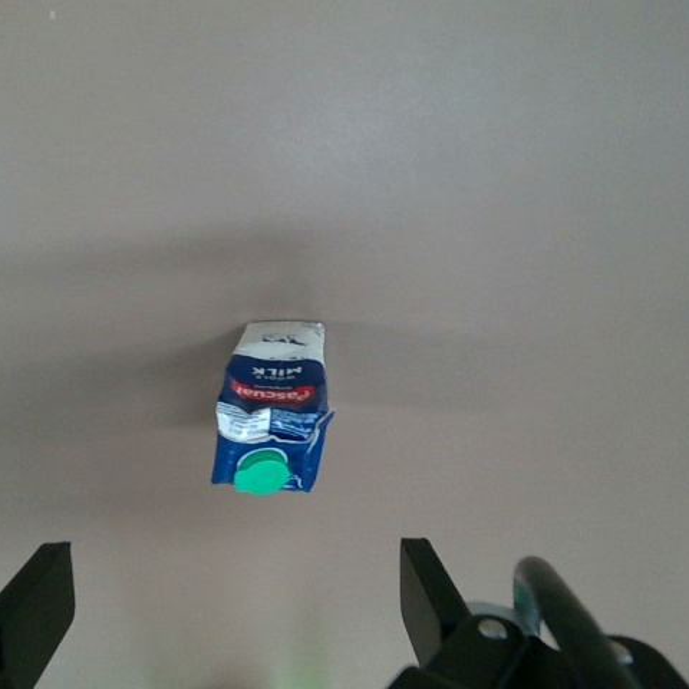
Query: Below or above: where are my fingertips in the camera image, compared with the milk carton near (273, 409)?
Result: Below
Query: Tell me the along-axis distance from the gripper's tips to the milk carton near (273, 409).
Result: Roughly 18.2 cm
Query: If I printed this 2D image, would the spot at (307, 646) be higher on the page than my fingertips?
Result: No
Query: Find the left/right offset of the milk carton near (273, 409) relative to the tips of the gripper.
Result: 1.3 cm right
